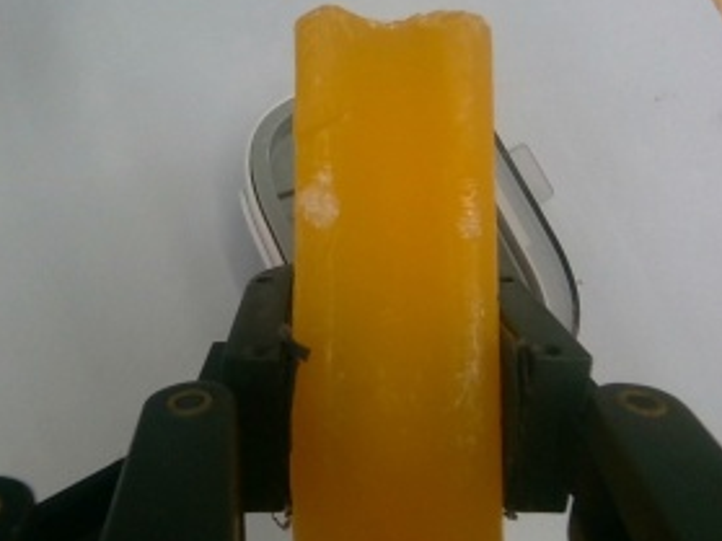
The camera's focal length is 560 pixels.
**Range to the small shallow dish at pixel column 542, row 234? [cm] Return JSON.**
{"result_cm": 17.5}

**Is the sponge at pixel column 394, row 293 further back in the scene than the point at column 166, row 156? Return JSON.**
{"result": false}

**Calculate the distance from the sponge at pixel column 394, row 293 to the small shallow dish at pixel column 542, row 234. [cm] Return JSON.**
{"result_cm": 10.8}

